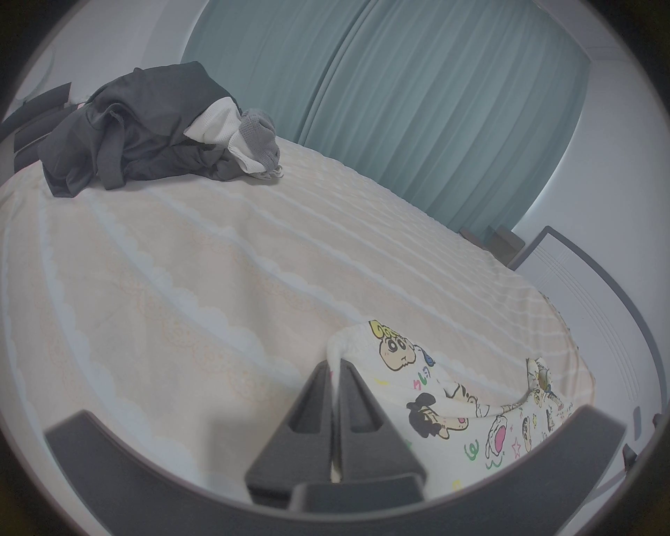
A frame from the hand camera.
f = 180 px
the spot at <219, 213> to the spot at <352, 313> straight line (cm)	18.8
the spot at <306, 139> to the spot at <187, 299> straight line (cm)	135.9
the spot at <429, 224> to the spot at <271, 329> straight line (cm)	77.4
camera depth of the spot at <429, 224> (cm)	70.7
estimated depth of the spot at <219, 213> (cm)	18.7
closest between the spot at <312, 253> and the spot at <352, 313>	spot at <352, 313>
